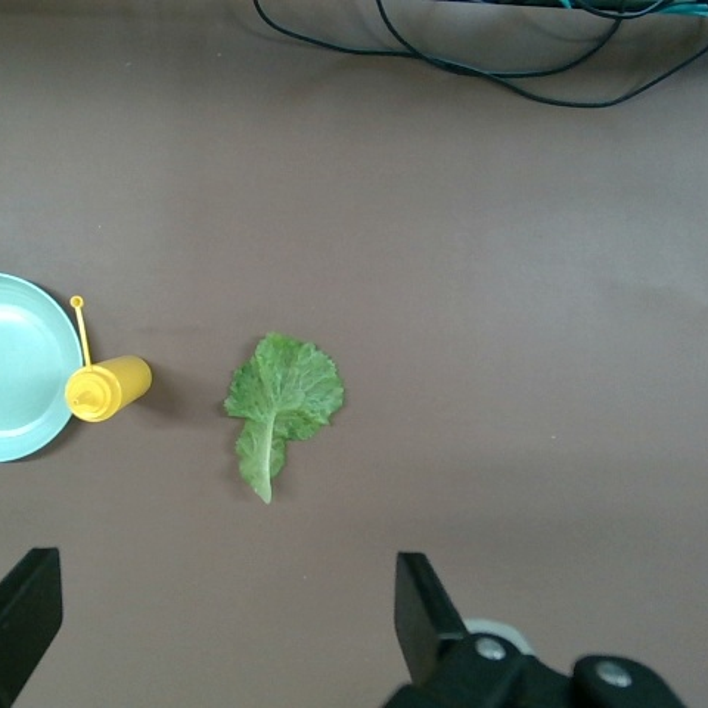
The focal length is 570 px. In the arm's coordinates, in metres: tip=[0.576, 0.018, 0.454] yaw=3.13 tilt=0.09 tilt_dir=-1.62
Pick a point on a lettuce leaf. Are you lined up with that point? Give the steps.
Lettuce leaf: pixel (286, 391)
Where the gripper would land: (257, 403)
Offset right in the picture ~ 0.032 m
Offset up in the picture ~ 0.012 m
Picture right, in the arm's axes = (cos(yaw), sin(yaw)) = (cos(3.13), sin(3.13)) = (-1.000, 0.012)
Picture up, in the arm's axes = (-sin(yaw), cos(yaw)) = (-0.012, -1.000)
Move = offset right * picture right + offset up * picture up = 0.032 * (-1.000, 0.012) + 0.012 * (-0.012, -1.000) = (-0.032, -0.012) m
Goal = tip + move = (0.576, 0.018) + (-0.032, -0.012) = (0.544, 0.006) m
Length of the move = sqrt((-0.032)**2 + (-0.012)**2) = 0.034 m
Lined up (within 0.02 m)? 0.034 >= 0.02, so no
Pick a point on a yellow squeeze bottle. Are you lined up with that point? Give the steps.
Yellow squeeze bottle: pixel (99, 390)
Where the gripper would land: (257, 403)
Offset right in the picture ~ -0.125 m
Offset up in the picture ~ 0.028 m
Picture right, in the arm's axes = (cos(yaw), sin(yaw)) = (cos(3.13), sin(3.13)) = (-1.000, 0.012)
Picture up, in the arm's axes = (-sin(yaw), cos(yaw)) = (-0.012, -1.000)
Move = offset right * picture right + offset up * picture up = -0.125 * (-1.000, 0.012) + 0.028 * (-0.012, -1.000) = (0.125, -0.030) m
Goal = tip + move = (0.576, 0.018) + (0.125, -0.030) = (0.701, -0.012) m
Length of the move = sqrt(0.125**2 + (-0.030)**2) = 0.129 m
Lined up (within 0.02 m)? 0.129 >= 0.02, so no
